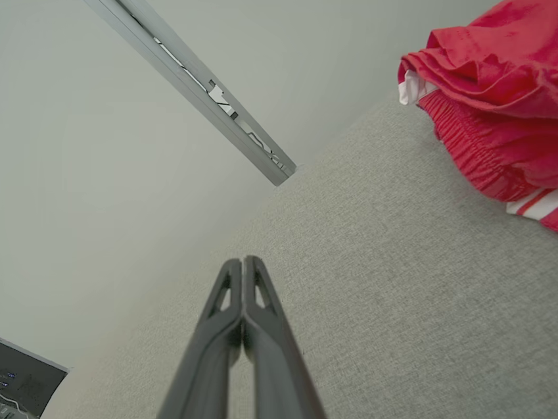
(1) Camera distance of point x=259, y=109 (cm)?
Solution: The depth is 69.7 centimeters.
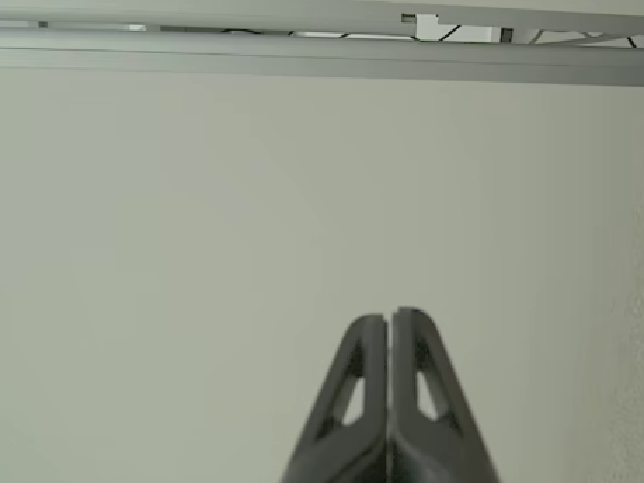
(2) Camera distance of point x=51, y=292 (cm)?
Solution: The depth is 84.2 centimeters.
